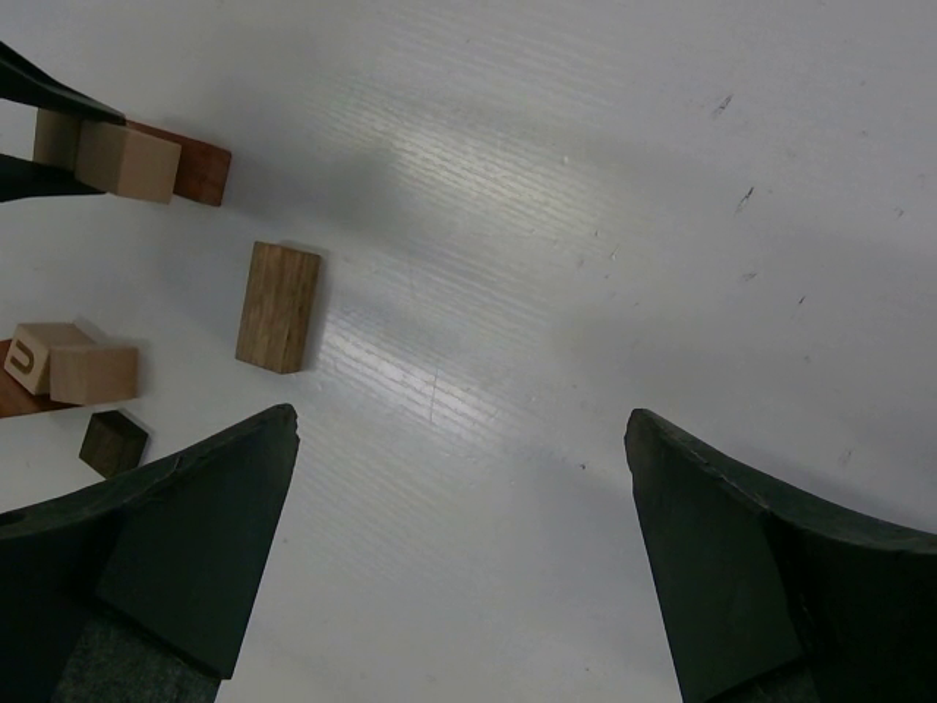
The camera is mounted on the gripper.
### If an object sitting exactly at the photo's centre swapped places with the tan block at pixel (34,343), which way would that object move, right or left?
left

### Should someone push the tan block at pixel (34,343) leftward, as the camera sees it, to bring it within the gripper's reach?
no

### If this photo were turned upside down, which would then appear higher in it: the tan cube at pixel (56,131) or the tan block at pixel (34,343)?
the tan block

